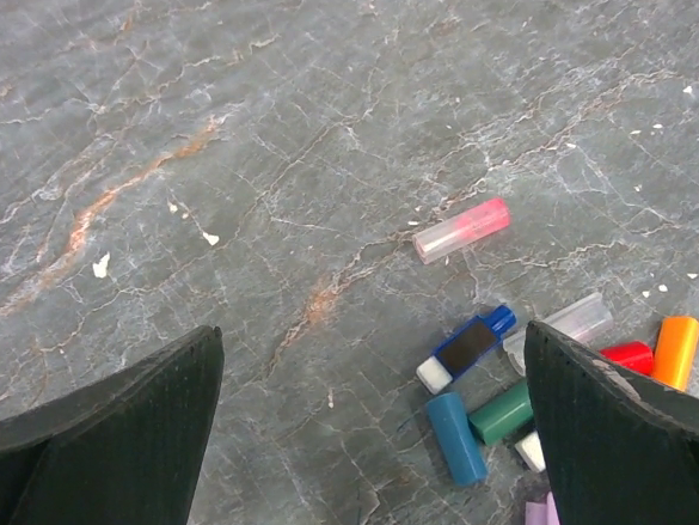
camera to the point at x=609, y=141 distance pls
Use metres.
~0.221 m.
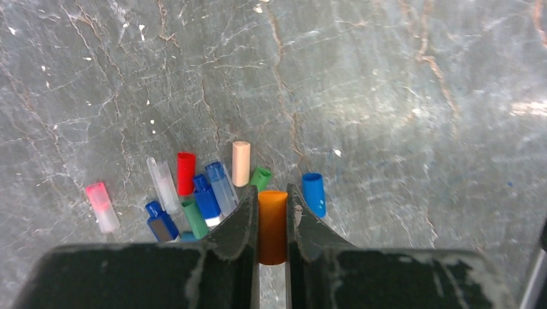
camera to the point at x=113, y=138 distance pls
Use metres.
~0.200 m.
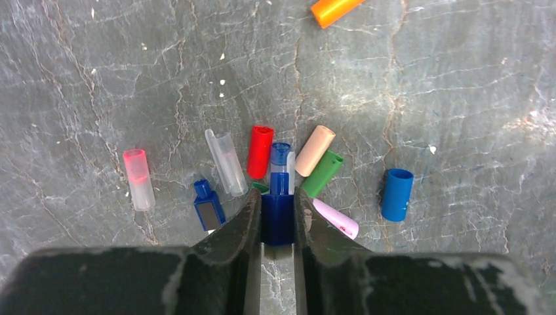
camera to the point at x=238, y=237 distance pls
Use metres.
~0.086 m.
